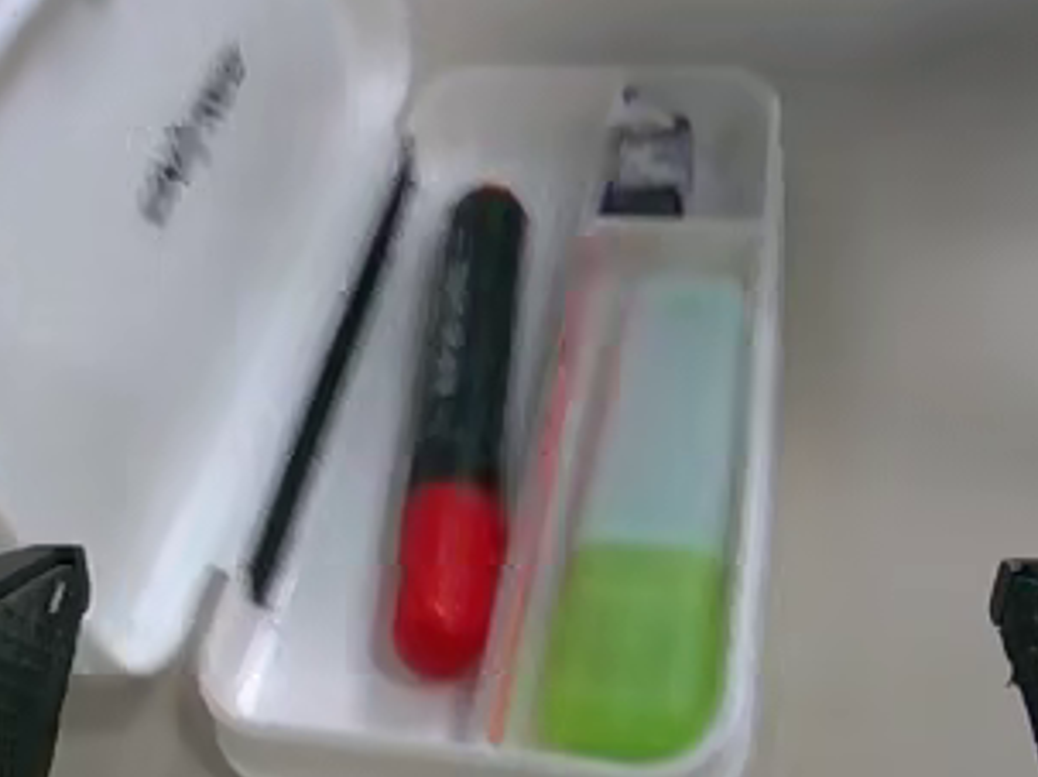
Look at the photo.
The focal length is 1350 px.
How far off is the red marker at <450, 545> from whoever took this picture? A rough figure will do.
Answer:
Approximately 23 centimetres.
